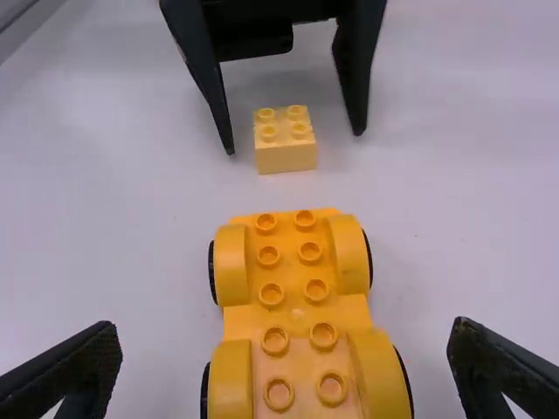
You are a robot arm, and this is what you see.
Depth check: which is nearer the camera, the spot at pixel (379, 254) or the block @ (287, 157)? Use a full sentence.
For the spot at pixel (379, 254) versus the block @ (287, 157), closer to the camera is the spot at pixel (379, 254).
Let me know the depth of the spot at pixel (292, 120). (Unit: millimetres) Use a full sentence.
The depth of the spot at pixel (292, 120) is 190 mm.
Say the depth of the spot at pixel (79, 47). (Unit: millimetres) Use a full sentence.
In this image, the depth of the spot at pixel (79, 47) is roughly 306 mm.
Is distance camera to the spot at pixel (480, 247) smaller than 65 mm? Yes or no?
No.
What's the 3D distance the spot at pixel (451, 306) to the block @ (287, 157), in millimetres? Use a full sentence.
The direct distance between the spot at pixel (451, 306) and the block @ (287, 157) works out to 105 mm.
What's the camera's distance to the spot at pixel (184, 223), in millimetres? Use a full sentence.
The camera depth at the spot at pixel (184, 223) is 173 mm.
